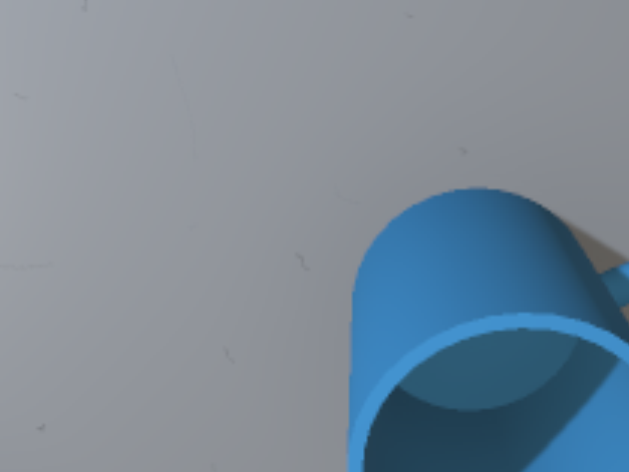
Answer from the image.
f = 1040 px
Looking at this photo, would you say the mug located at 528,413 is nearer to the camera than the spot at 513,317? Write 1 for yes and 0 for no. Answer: 0
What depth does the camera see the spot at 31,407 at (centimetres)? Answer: 29.8cm
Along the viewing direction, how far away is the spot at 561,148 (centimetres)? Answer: 27.0cm
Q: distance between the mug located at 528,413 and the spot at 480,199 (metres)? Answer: 0.061m
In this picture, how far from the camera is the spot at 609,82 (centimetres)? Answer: 26.4cm
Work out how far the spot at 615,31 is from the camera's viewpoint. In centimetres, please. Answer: 26.1cm
